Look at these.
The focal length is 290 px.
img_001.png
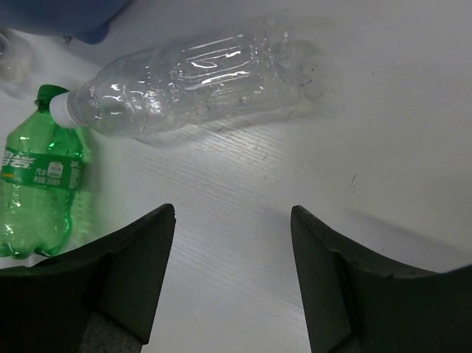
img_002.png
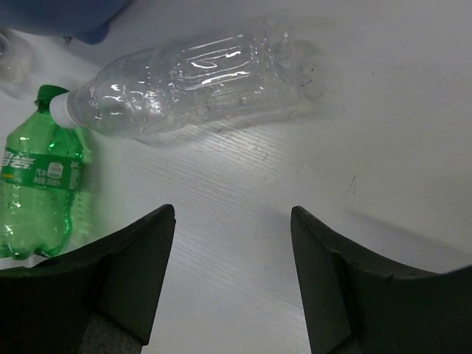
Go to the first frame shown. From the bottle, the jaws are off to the right as seen in the photo.
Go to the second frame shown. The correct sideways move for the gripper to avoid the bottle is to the right.
